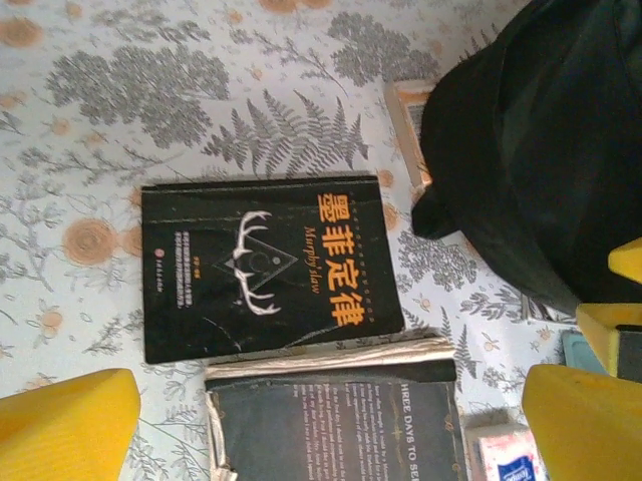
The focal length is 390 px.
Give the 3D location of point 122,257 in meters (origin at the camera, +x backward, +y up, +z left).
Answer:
(-0.321, -0.013, 0.167)

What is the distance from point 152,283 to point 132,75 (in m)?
0.197

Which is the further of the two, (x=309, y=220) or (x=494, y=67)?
(x=309, y=220)

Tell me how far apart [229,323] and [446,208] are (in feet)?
0.729

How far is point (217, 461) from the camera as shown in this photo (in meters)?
0.290

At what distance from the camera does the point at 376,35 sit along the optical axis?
420mm

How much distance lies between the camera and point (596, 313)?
0.223m

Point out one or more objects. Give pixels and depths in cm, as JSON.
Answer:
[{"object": "worn dark book", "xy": [340, 421], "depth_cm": 31.4}]

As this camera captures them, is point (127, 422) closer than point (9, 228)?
Yes

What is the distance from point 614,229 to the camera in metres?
0.316

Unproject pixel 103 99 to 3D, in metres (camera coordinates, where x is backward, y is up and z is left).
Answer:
(-0.347, 0.127, 0.198)

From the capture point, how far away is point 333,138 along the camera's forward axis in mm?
383

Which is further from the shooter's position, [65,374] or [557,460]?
[65,374]

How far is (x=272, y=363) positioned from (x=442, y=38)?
0.391m

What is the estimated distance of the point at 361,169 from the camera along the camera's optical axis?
381 millimetres

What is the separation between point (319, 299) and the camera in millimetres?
328

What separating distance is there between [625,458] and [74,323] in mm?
344

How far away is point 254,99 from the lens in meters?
0.375
